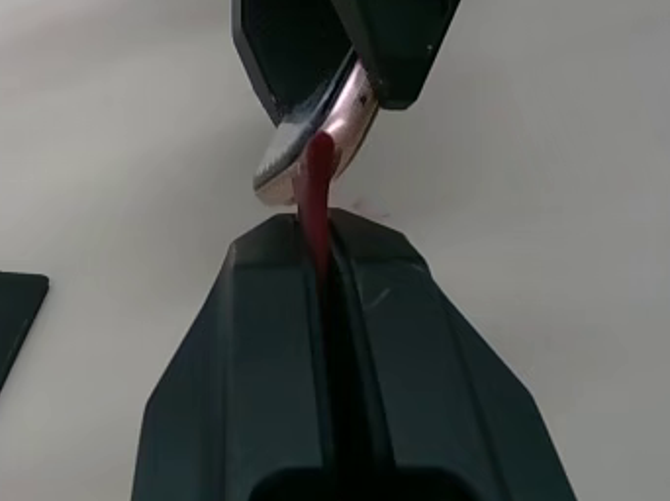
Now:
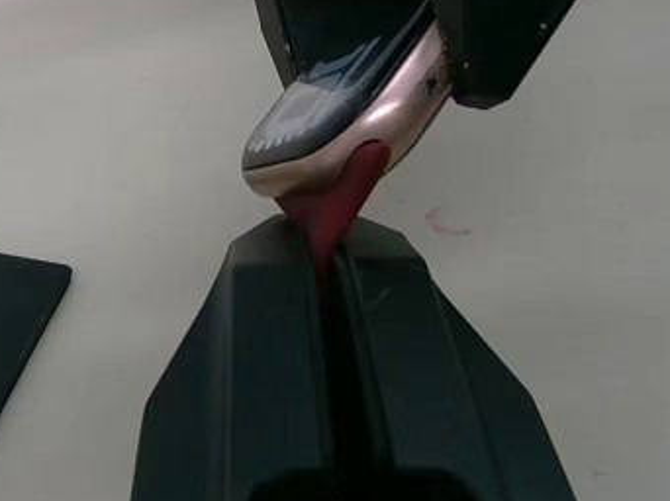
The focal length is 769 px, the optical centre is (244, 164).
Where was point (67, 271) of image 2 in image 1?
[45, 280]
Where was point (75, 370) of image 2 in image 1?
[57, 367]
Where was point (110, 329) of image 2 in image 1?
[86, 329]
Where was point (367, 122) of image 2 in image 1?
moved
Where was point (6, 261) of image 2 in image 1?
out of view
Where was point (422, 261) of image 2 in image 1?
on the gripper
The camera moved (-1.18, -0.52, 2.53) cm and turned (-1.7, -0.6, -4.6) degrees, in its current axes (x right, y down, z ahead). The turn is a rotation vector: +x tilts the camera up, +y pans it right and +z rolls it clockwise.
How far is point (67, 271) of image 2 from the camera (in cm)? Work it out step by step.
In image 1: (45, 280)
Lens distortion: small
Corrected for the turn = (45, 280) rotated by (1.7, 0.6, 4.6) degrees = (47, 241)
Disparity in y = 241 - 271 = -30 px
Pixels from centre = 241 - 164 = 77 px
Depth = (focal length × move down - pixels from centre × move ahead) / disparity = (769 × (-0.52) - 77 × 2.53) / (-30) = (-399.88 - 194.81) / (-30) = -594.69 / (-30) = 19.8 cm
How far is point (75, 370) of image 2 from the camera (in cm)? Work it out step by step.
In image 1: (57, 367)
Lens distortion: small
Corrected for the turn = (57, 367) rotated by (1.7, 0.6, 4.6) degrees = (52, 327)
Disparity in y = 327 - 370 = -43 px
Pixels from centre = 327 - 164 = 163 px
Depth = (focal length × move down - pixels from centre × move ahead) / disparity = (769 × (-0.52) - 163 × 2.53) / (-43) = (-399.88 - 412.39) / (-43) = -812.27 / (-43) = 18.9 cm
